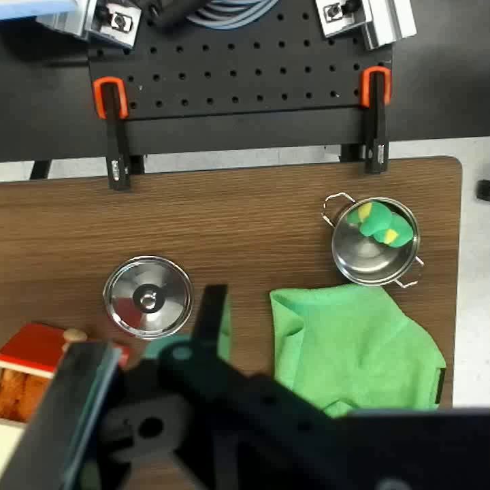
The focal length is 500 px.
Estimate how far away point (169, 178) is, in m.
0.52
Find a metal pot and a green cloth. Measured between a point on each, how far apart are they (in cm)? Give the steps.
Metal pot: at (361, 258), depth: about 53.8 cm
Green cloth: at (353, 333), depth: about 56.6 cm
Difference across the image: about 8.6 cm
Depth difference = 56.6 - 53.8 = 2.8 cm
Straight-line distance = sqrt(difference across the image^2 + depth difference^2) = sqrt(8.6^2 + 2.8^2) = 9.0 cm
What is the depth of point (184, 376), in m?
0.10
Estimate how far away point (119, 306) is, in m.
0.54
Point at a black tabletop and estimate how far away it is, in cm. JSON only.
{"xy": [459, 89], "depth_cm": 52.5}
